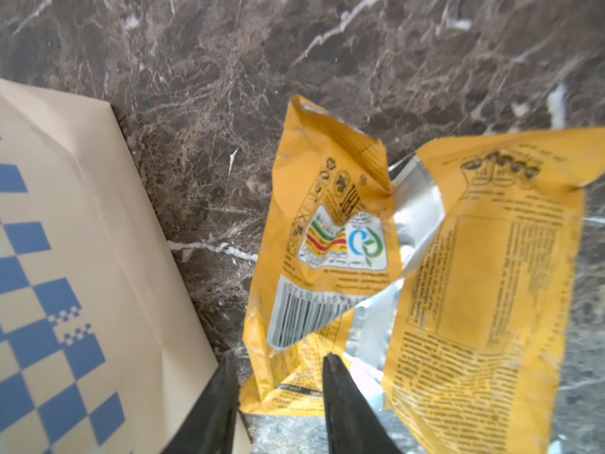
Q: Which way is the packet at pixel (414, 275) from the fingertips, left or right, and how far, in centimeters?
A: Roughly 5.5 cm right.
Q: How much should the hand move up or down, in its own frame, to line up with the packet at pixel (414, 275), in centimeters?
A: It's 2.3 cm up.
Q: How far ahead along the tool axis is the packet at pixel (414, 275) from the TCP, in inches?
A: Around 1.0 in to go.
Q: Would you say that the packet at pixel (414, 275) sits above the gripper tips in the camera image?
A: Yes.
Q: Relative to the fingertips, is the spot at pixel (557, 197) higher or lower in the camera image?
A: The spot at pixel (557, 197) is higher in the camera image.
